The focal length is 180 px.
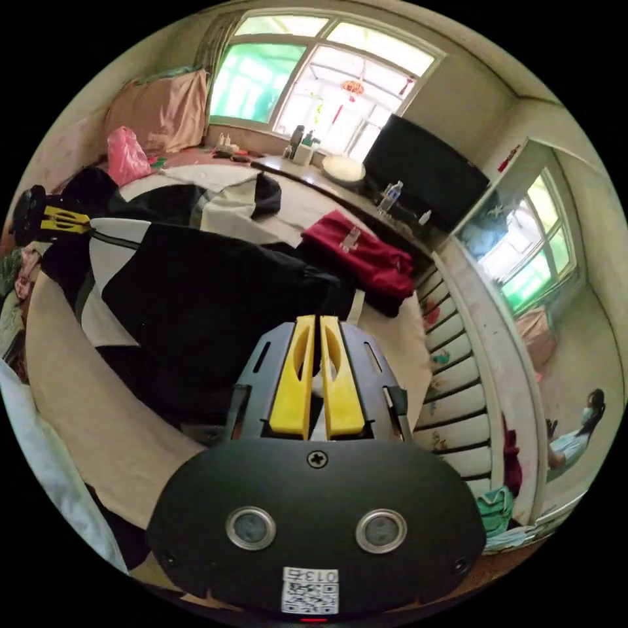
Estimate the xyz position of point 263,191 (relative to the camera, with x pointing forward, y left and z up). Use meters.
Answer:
(0.542, 0.180, 0.453)

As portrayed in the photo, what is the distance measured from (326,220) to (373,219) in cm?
63.1

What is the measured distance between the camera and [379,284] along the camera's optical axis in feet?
1.464

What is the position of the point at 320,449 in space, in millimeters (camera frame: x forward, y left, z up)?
(47, -2, -39)

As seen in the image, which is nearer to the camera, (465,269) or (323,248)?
(323,248)

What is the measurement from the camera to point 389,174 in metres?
1.062

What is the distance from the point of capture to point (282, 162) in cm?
95.2

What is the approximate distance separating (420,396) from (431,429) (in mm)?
489

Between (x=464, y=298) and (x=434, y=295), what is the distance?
21.2 centimetres

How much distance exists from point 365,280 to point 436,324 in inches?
29.03

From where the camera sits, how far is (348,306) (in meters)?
0.408

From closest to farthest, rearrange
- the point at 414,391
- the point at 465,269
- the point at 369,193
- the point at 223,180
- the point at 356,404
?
the point at 356,404, the point at 414,391, the point at 223,180, the point at 465,269, the point at 369,193

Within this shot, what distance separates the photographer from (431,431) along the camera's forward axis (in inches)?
25.77

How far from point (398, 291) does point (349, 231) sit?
23.2cm

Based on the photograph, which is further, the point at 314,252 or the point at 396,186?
the point at 396,186

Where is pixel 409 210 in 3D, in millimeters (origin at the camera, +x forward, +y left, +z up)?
(1125, -714, 813)

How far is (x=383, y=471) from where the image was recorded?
4.0 cm

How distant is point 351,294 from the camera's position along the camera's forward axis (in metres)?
0.433

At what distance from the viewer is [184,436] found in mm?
185

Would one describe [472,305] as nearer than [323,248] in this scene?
No

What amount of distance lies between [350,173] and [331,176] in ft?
0.518

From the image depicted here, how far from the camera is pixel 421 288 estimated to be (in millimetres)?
1138

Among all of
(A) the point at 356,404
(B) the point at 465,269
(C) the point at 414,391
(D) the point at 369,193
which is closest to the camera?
(A) the point at 356,404
